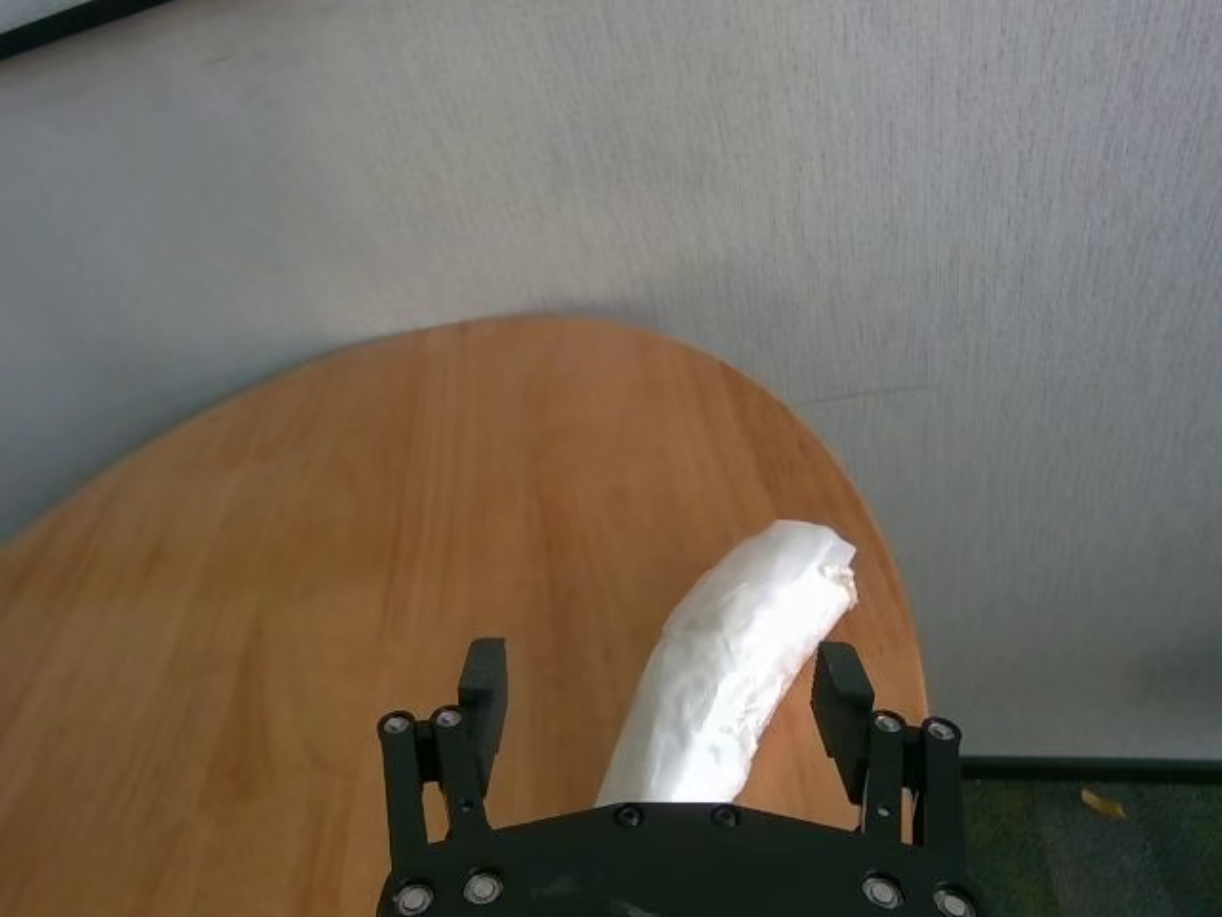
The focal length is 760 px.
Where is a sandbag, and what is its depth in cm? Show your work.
Position in the image: (755, 619)
Endpoints: (661, 633), (778, 705)
Size in pixels = sqrt((778 - 661)^2 + (705 - 633)^2) = 137 px
Physical size ≈ 4.7 cm
Distance = focal length * physical size / size in pixels = 760 * 4.7 / 137 = 26.1 cm
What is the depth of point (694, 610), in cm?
26.4
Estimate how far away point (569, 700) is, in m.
0.306
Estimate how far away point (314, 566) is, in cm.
41.0
